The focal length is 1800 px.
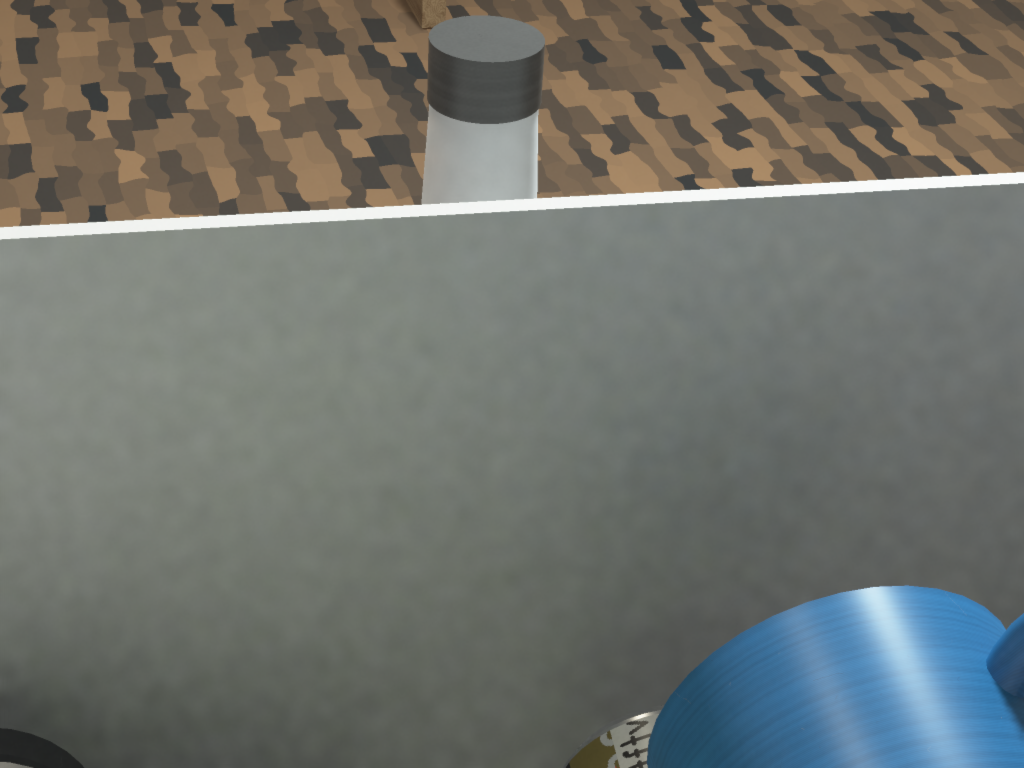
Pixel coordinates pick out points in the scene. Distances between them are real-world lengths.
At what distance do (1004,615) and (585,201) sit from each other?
0.20 m

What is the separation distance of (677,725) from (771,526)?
0.12 metres

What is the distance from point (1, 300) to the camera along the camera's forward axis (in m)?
0.40

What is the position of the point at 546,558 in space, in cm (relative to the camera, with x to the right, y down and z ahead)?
(0.9, 4.6, 47.1)

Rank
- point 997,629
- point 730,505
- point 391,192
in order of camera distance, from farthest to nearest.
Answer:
point 391,192 → point 730,505 → point 997,629

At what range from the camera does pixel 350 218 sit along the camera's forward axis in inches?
15.89

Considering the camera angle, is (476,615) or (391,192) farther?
(391,192)

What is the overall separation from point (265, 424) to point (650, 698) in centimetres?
14.8

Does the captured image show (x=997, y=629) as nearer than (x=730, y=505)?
Yes

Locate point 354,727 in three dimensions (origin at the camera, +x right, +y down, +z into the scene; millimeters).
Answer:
(-43, 93, 491)

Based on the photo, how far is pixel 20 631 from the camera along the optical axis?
1.472ft

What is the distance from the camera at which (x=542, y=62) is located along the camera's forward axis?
0.46 metres

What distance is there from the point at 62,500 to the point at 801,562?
197 mm

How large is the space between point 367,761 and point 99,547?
0.11m

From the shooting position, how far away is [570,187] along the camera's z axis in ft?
7.24

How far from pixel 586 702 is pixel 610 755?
0.07 meters

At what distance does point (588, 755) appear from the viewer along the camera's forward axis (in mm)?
442

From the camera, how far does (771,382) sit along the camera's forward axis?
453 millimetres

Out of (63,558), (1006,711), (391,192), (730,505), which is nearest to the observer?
(1006,711)

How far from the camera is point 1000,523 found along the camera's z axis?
49.8 centimetres

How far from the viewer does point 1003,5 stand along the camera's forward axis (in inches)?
109.42

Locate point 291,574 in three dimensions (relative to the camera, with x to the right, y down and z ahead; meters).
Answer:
(-0.056, 0.048, 0.456)
